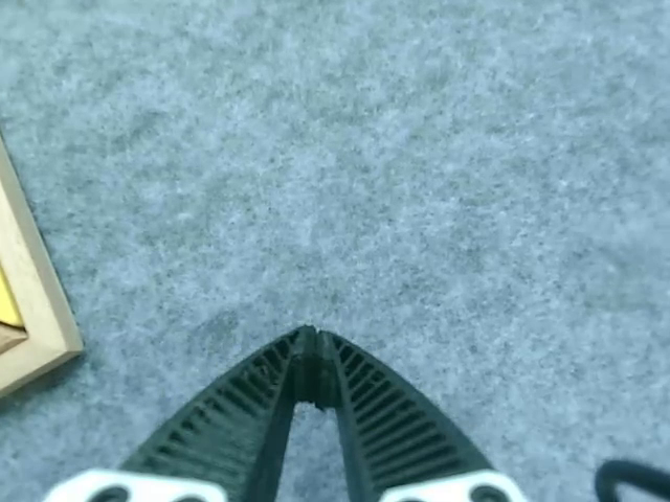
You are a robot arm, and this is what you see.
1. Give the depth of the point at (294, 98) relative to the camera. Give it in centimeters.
14.8 centimeters
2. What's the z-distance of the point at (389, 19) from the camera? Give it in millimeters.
148 millimeters
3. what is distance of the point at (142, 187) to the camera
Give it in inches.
5.9 inches
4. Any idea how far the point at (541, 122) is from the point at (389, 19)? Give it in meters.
0.057 meters
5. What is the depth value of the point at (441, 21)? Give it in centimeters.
14.6 centimeters
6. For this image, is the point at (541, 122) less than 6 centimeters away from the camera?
no
